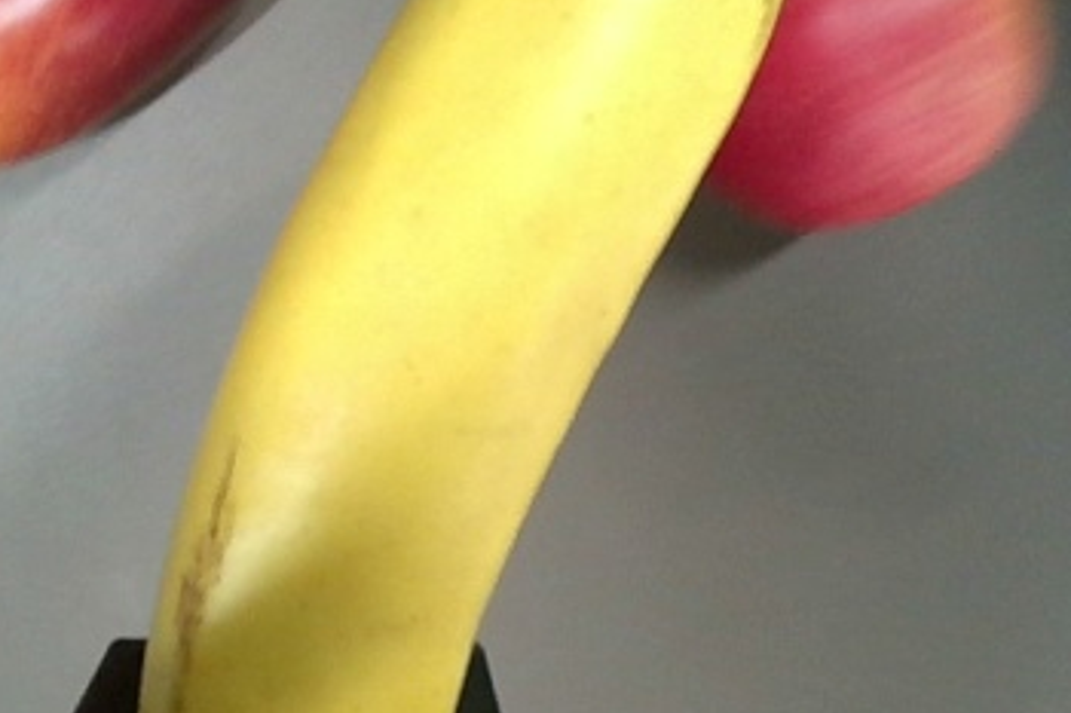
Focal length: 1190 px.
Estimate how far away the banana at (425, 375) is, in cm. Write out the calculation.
True size ≈ 3.6 cm
Endpoints: (252, 309), (563, 428)
Apparent size = √((563 - 252)² + (428 - 309)²) = 333 px
Distance = focal length · true size / apparent size = 1190 · 3.6 / 333 = 12.9 cm
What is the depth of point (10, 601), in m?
0.34
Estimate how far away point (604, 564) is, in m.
0.34
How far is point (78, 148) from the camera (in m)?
0.32
